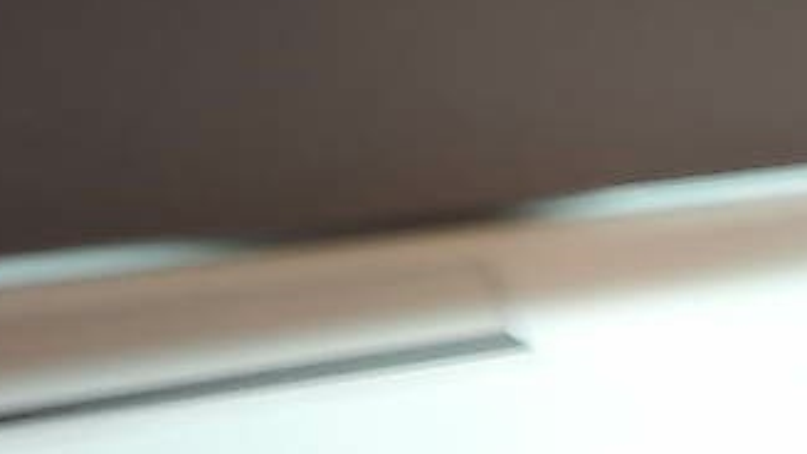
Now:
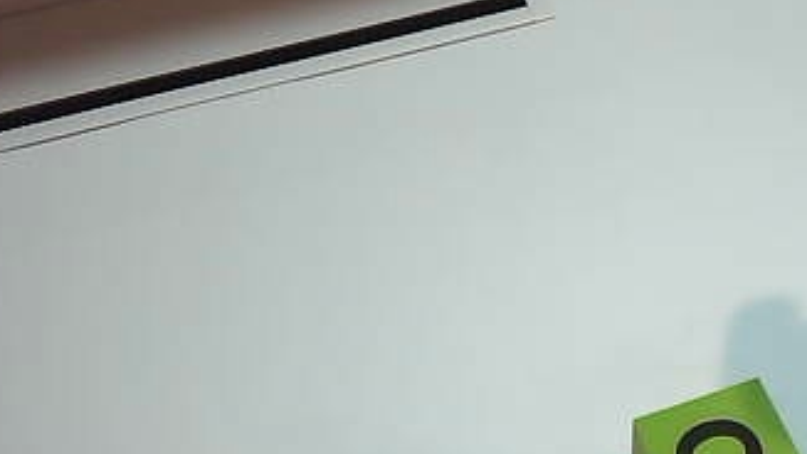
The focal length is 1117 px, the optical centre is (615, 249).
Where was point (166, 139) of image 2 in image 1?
[165, 444]
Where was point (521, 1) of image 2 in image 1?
[515, 343]
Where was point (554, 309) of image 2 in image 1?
out of view
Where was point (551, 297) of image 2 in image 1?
out of view
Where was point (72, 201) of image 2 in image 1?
out of view
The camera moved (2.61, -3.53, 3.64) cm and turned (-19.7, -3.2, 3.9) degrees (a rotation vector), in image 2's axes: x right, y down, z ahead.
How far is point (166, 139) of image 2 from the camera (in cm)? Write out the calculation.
In image 1: (165, 444)
Lens distortion: small
With the camera's turn undone = (165, 444) rotated by (19.7, 3.2, -3.9) degrees = (239, 84)
Parallax in x = 239 - 166 = 73 px
Pixels from centre = 239 - 615 = -376 px
Depth = (focal length * move right - pixels from centre * move ahead) / parallax = (1117 * 2.61 - (-376) * 3.64) / 73 = (2915.37 - (-1368.64)) / 73 = 4284.01 / 73 = 58.7 cm
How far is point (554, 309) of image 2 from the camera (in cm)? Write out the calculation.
In image 1: out of view, so can't triangulate
Depth by eye ~ 51.3 cm
